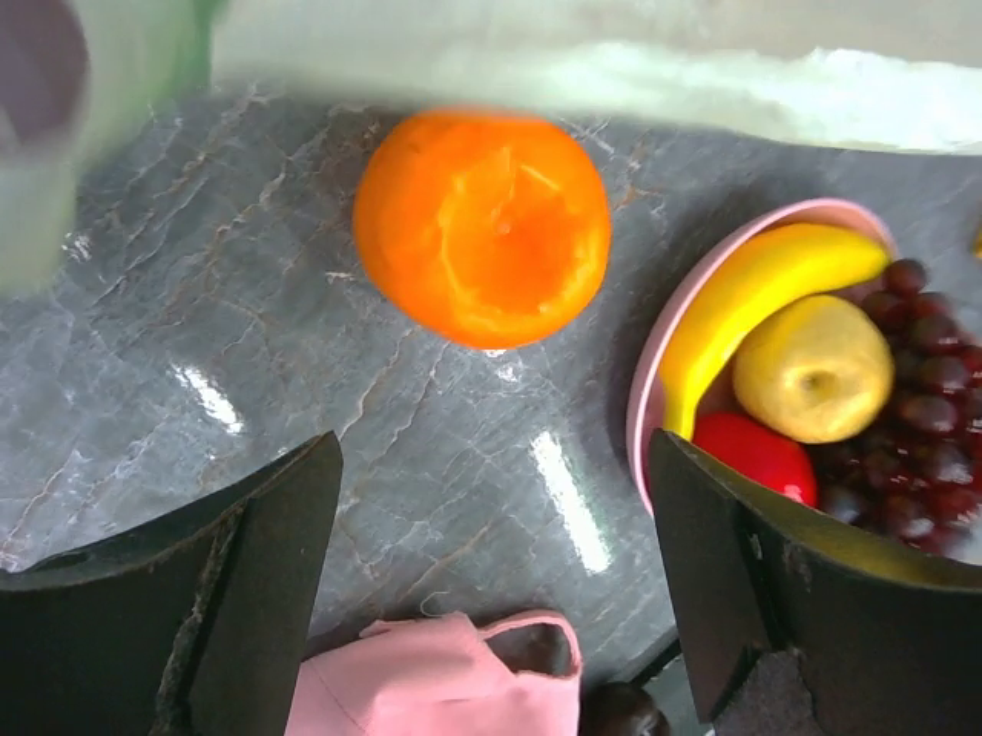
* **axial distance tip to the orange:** 69 millimetres
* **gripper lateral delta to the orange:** left 3 millimetres
